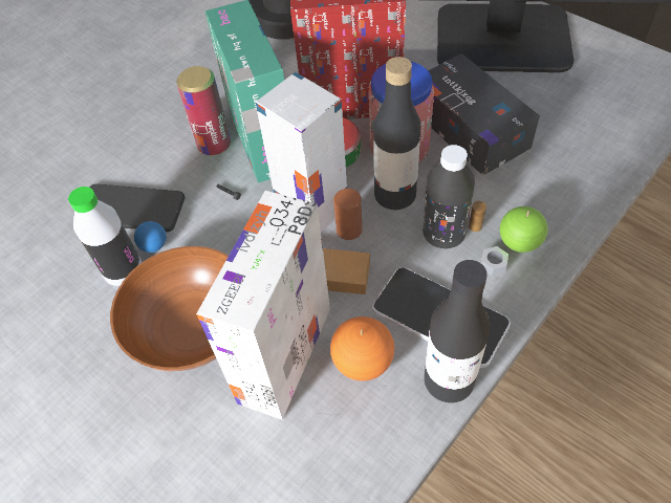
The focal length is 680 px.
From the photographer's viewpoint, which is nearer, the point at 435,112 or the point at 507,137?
the point at 507,137

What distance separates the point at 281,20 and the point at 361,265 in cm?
51.8

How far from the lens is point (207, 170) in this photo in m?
1.015

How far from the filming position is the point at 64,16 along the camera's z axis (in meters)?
1.255

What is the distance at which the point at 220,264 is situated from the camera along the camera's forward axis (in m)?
0.868

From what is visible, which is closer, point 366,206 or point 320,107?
point 320,107

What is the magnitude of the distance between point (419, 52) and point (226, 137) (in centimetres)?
36.8

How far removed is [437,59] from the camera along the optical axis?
1.119 metres

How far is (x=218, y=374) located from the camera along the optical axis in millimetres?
822

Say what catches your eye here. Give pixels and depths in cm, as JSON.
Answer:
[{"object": "bottle", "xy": [396, 139], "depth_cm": 83.8}, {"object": "box", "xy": [347, 45], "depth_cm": 94.3}, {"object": "nut", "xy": [495, 255], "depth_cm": 89.0}, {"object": "phone", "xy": [142, 204], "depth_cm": 97.3}]

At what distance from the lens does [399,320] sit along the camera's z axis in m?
0.842

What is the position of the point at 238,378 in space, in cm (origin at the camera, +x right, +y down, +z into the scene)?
(-10.4, 13.7, 72.5)

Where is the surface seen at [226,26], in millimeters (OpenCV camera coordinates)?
(-145, -300, 903)

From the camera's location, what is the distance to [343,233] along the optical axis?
0.915m

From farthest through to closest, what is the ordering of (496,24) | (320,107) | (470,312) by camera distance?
1. (496,24)
2. (320,107)
3. (470,312)

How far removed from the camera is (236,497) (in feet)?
2.420

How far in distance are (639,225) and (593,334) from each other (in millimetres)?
405

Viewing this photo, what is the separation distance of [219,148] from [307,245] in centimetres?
38.5
